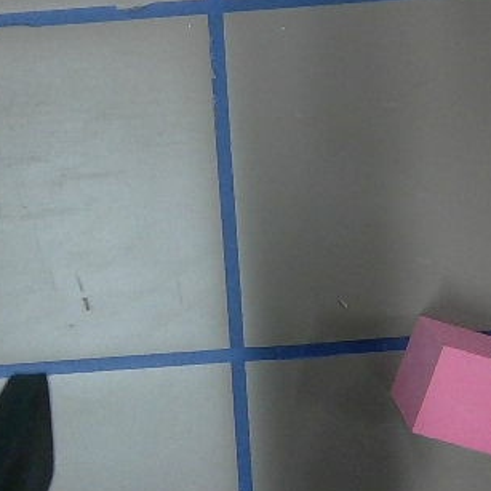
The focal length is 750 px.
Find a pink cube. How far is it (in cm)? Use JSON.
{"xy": [448, 389], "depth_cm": 45.7}
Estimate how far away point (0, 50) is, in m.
0.49
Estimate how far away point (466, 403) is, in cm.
45.8
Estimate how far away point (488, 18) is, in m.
0.48
